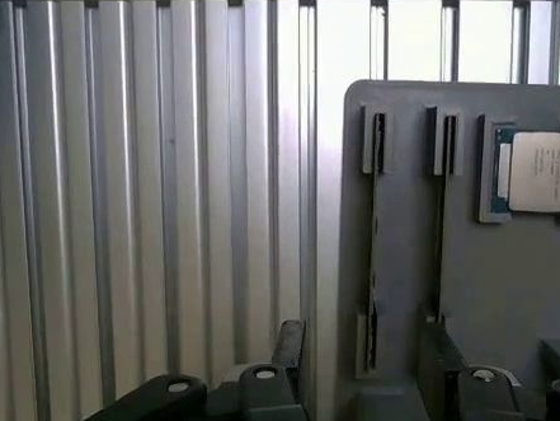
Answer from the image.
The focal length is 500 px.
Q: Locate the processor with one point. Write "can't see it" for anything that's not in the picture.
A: (546, 171)
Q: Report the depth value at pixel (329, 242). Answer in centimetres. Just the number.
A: 28.5
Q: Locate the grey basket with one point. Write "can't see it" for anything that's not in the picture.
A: can't see it
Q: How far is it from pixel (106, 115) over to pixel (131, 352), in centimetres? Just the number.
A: 13.9
